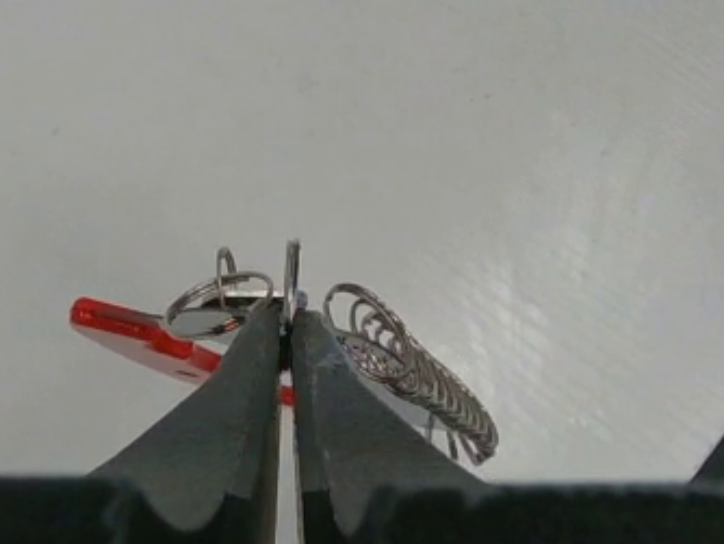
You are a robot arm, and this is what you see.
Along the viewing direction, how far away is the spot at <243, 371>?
about 111 mm

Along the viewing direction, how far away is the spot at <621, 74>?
about 383 mm

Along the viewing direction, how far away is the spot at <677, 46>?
about 386 mm

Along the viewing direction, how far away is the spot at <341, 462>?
about 83 mm

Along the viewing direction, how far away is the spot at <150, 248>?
about 368 mm

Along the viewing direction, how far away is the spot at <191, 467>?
about 80 mm

